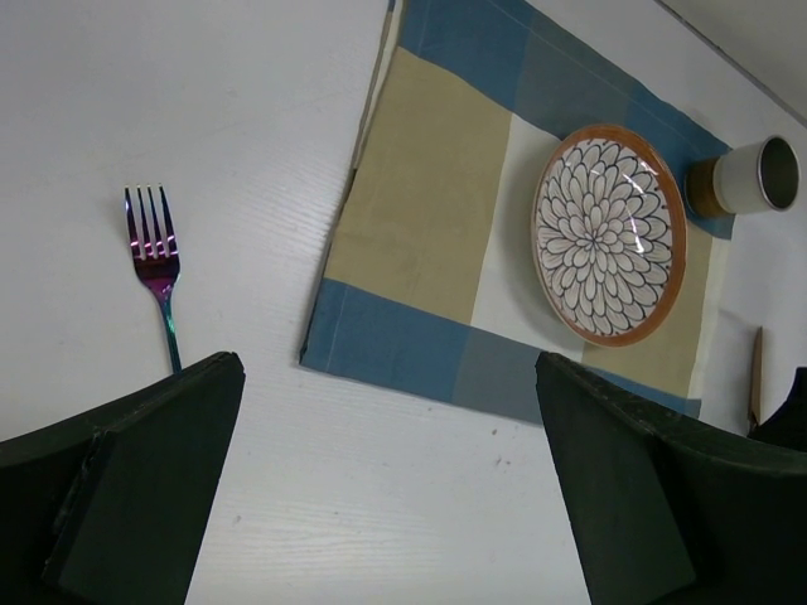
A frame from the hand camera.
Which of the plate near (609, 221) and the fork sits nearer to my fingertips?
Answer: The fork.
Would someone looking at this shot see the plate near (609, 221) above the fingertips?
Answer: Yes.
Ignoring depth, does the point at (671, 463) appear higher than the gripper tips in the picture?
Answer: No.
